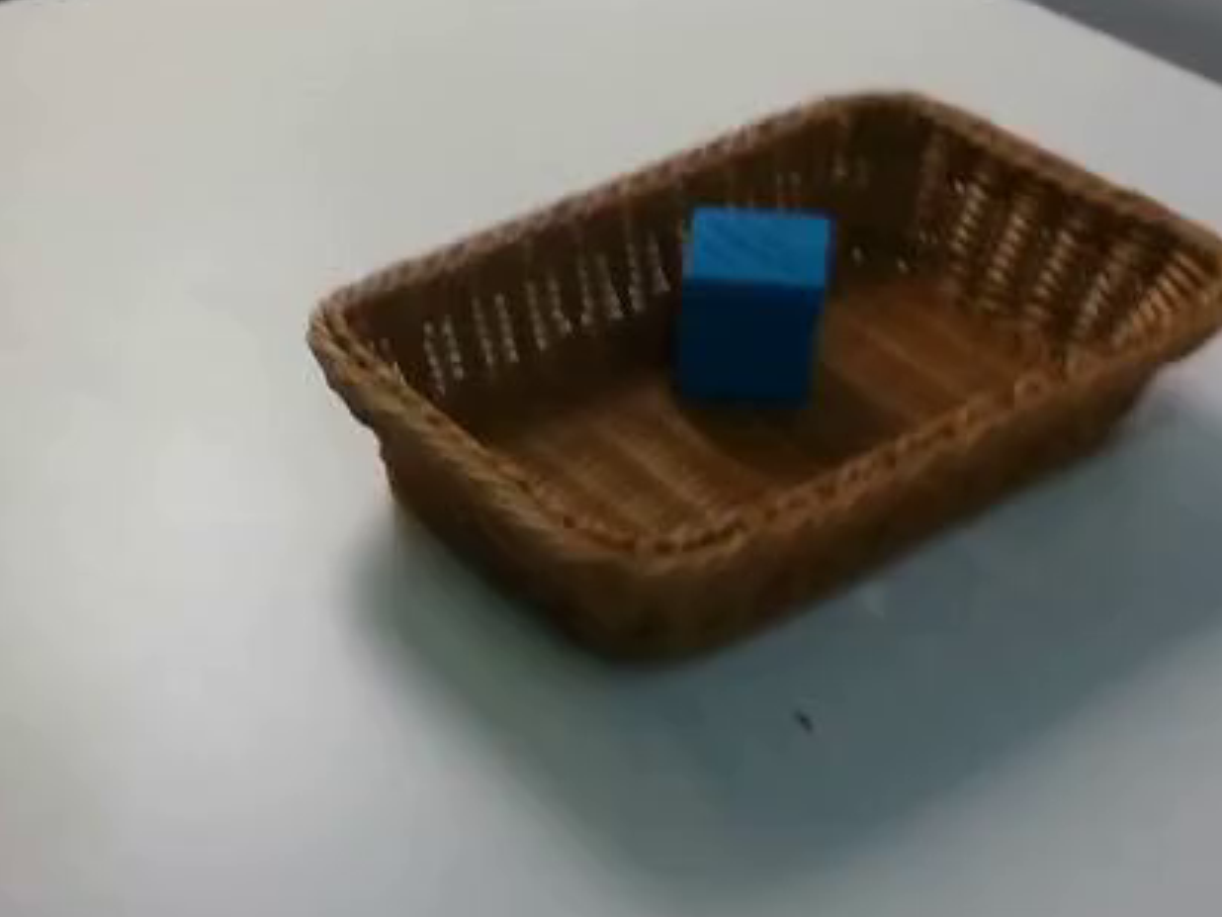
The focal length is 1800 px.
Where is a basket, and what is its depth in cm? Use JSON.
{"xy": [467, 470], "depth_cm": 55.4}
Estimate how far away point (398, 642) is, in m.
0.592
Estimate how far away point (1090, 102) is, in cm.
85.3
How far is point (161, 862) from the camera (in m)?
0.527
